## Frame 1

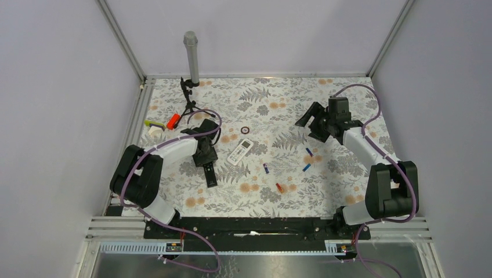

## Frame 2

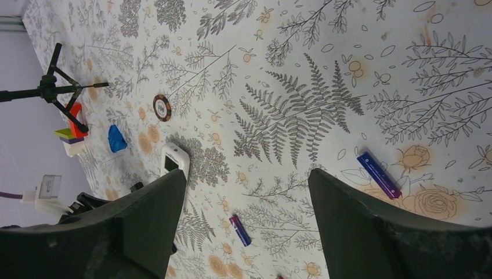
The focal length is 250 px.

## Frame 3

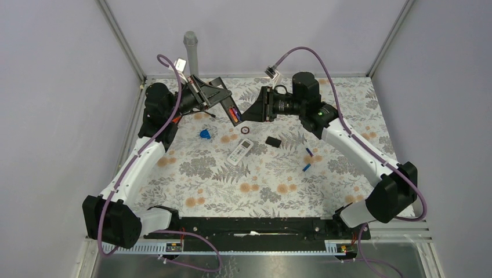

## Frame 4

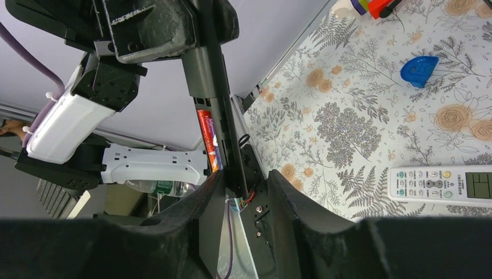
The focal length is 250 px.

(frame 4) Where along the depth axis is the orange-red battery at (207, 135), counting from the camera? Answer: The orange-red battery at (207, 135) sits 145 millimeters from the camera.
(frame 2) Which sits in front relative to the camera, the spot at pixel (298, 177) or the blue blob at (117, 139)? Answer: Of the blue blob at (117, 139) and the spot at pixel (298, 177), the one nearer the lens is the spot at pixel (298, 177).
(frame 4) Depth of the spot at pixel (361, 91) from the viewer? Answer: The depth of the spot at pixel (361, 91) is 464 millimeters.
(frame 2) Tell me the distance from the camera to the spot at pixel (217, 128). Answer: The camera depth at the spot at pixel (217, 128) is 311 millimeters.
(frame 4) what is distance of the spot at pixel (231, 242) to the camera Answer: Judging by eye, the spot at pixel (231, 242) is 627 millimeters from the camera.
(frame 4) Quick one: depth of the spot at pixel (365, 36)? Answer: The spot at pixel (365, 36) sits 489 millimeters from the camera.
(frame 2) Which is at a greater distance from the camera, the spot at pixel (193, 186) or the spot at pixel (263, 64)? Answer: Between the spot at pixel (193, 186) and the spot at pixel (263, 64), the more distant from the lens is the spot at pixel (193, 186).
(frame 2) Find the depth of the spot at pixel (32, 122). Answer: The camera is separated from the spot at pixel (32, 122) by 689 millimeters.
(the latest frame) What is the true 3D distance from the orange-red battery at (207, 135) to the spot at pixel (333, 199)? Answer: A straight line from the orange-red battery at (207, 135) to the spot at pixel (333, 199) would be 370 millimeters long.
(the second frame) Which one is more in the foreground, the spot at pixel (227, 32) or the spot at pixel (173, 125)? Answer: From the camera's viewpoint, the closer of the spot at pixel (227, 32) and the spot at pixel (173, 125) is the spot at pixel (227, 32).
